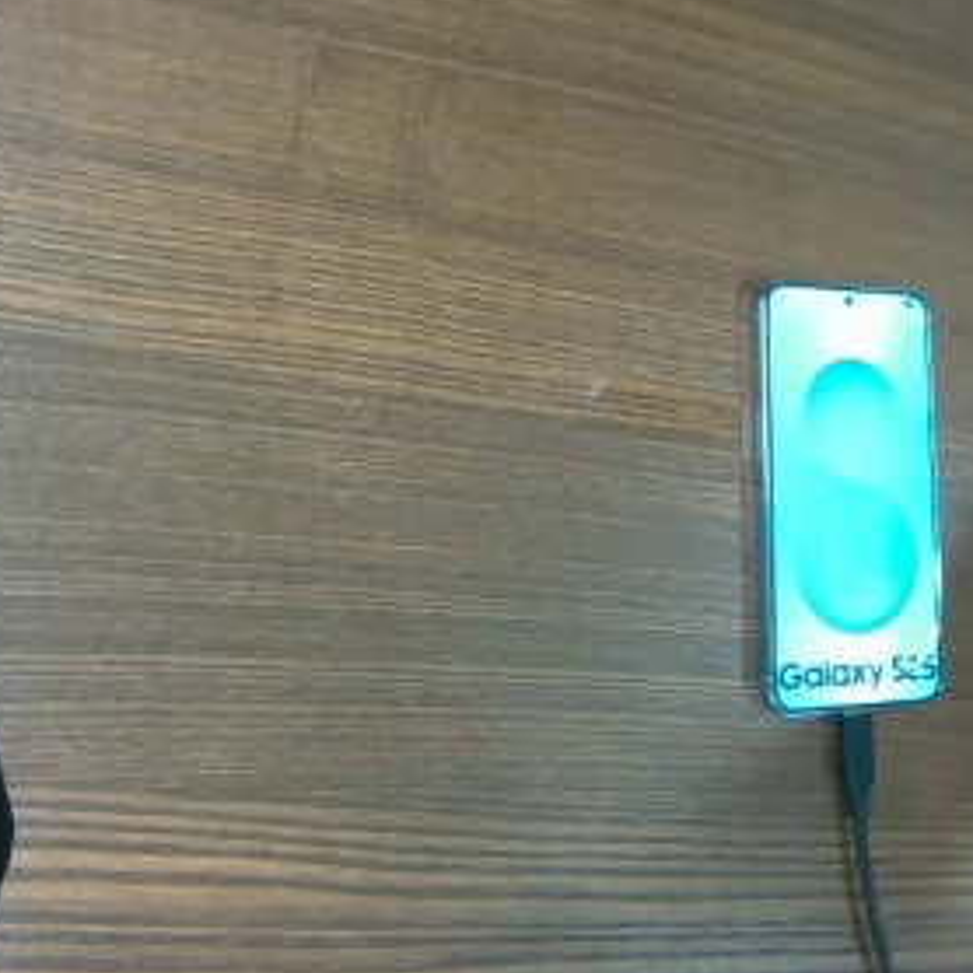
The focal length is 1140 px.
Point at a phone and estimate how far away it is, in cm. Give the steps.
Pixel: (848, 337)
Edges: (845, 290), (856, 710)
Apparent size = sqrt((856 - 845)**2 + (710 - 290)**2) = 420 px
Physical size ~ 14.4 cm
Depth = focal length * physical size / apparent size = 1140 * 14.4 / 420 = 39.1 cm
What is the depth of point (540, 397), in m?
0.361
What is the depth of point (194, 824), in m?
0.308
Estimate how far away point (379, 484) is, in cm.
33.9
